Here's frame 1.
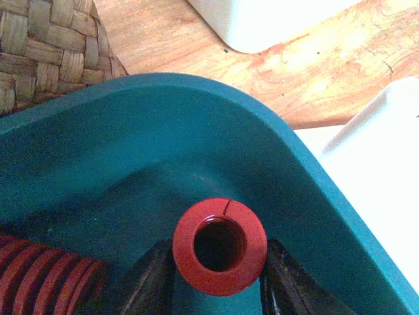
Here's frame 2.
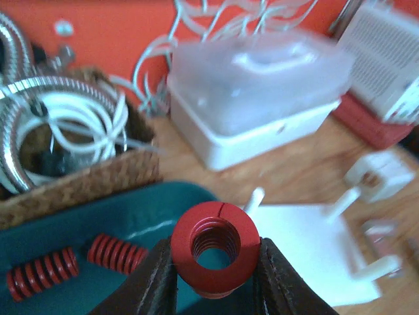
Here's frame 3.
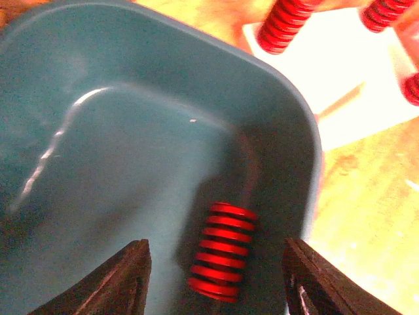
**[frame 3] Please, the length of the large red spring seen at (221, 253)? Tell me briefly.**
53 millimetres end to end.

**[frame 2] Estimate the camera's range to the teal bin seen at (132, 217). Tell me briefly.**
I'd say 270 millimetres.

